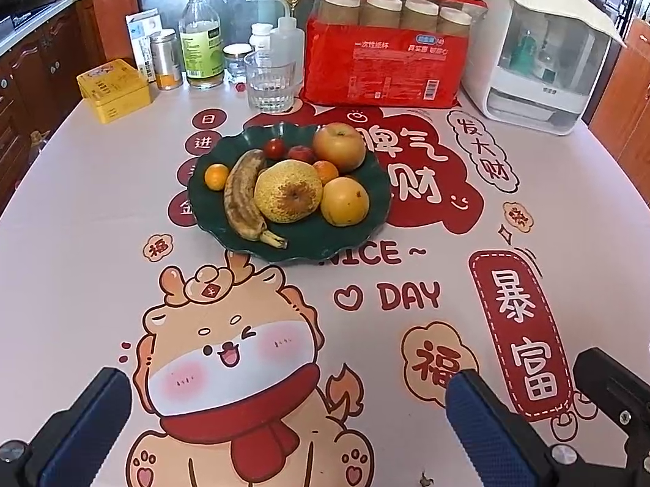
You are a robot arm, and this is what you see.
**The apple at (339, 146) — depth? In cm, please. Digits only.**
43.2

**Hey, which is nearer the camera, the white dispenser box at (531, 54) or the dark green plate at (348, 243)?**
dark green plate

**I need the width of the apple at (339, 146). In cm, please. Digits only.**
6.8

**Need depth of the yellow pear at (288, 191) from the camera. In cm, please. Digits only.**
37.3

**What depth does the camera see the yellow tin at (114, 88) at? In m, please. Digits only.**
0.559

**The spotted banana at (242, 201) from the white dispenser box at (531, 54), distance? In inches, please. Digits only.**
22.6

